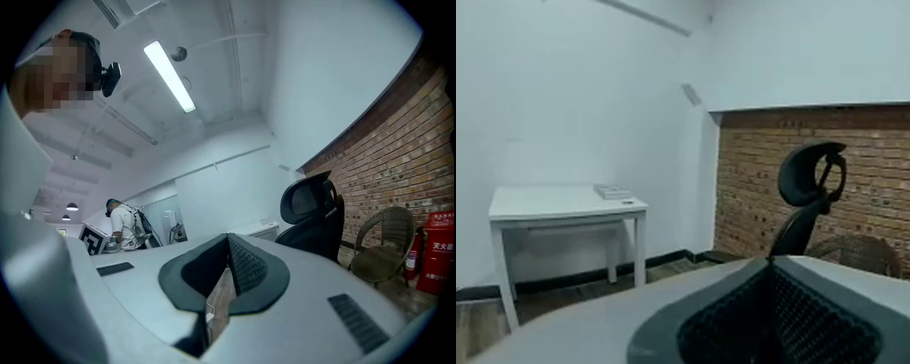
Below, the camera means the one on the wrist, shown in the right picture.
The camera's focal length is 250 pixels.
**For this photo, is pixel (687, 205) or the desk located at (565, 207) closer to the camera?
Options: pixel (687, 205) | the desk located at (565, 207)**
the desk located at (565, 207)

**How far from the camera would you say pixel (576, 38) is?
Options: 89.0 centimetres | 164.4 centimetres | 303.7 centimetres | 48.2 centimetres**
164.4 centimetres

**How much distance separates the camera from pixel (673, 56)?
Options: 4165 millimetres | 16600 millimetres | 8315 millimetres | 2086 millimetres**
2086 millimetres

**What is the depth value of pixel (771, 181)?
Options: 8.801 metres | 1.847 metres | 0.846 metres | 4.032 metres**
1.847 metres

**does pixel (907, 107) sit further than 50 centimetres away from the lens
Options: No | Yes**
Yes

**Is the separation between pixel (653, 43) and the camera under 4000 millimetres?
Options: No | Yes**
Yes

